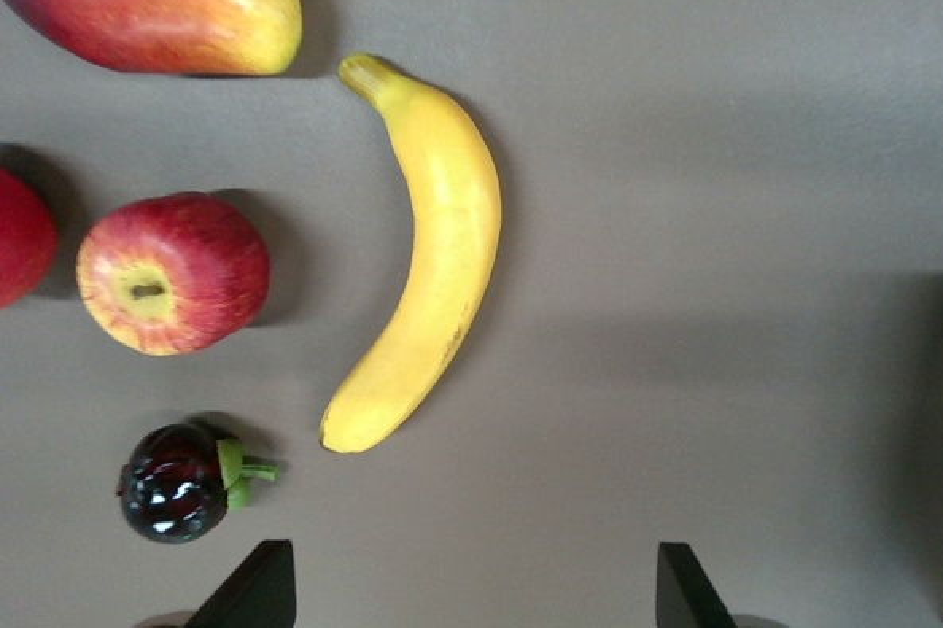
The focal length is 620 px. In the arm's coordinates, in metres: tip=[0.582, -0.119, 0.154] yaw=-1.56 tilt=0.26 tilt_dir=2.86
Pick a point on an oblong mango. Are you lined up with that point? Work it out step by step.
Oblong mango: at (151, 11)
Spot straight below the gripper: (518, 356)
Error right in the picture ≈ -0.128 m
Error up in the picture ≈ 0.155 m
Picture right, in the arm's axes = (cos(yaw), sin(yaw)) = (cos(-1.56), sin(-1.56)) = (0.011, -1.000)
Picture up, in the arm's axes = (-sin(yaw), cos(yaw)) = (1.000, 0.011)
Move = error right × picture right + error up × picture up = -0.128 × (0.011, -1.000) + 0.155 × (1.000, 0.011) = (0.154, 0.130) m
Target = tip + move = (0.582, -0.119) + (0.154, 0.130) = (0.736, 0.011) m
Length of the move = √(0.154² + 0.130²) = 0.202 m
Lined up (within 0.02 m)? 0.202 ≥ 0.02, so no
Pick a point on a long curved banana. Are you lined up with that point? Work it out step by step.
Long curved banana: at (422, 256)
Spot straight below the gripper: (518, 356)
Error right in the picture ≈ -0.038 m
Error up in the picture ≈ 0.059 m
Picture right, in the arm's axes = (cos(yaw), sin(yaw)) = (cos(-1.56), sin(-1.56)) = (0.011, -1.000)
Picture up, in the arm's axes = (-sin(yaw), cos(yaw)) = (1.000, 0.011)
Move = error right × picture right + error up × picture up = -0.038 × (0.011, -1.000) + 0.059 × (1.000, 0.011) = (0.059, 0.039) m
Target = tip + move = (0.582, -0.119) + (0.059, 0.039) = (0.641, -0.080) m
Length of the move = √(0.059² + 0.039²) = 0.071 m
Lined up (within 0.02 m)? 0.071 ≥ 0.02, so no
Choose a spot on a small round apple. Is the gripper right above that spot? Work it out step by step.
Small round apple: at (170, 272)
Spot straight below the gripper: (518, 356)
Error right in the picture ≈ -0.137 m
Error up in the picture ≈ 0.058 m
Picture right, in the arm's axes = (cos(yaw), sin(yaw)) = (cos(-1.56), sin(-1.56)) = (0.011, -1.000)
Picture up, in the arm's axes = (-sin(yaw), cos(yaw)) = (1.000, 0.011)
Move = error right × picture right + error up × picture up = -0.137 × (0.011, -1.000) + 0.058 × (1.000, 0.011) = (0.056, 0.138) m
Target = tip + move = (0.582, -0.119) + (0.056, 0.138) = (0.638, 0.019) m
Length of the move = √(0.056² + 0.138²) = 0.149 m
Lined up (within 0.02 m)? 0.149 ≥ 0.02, so no
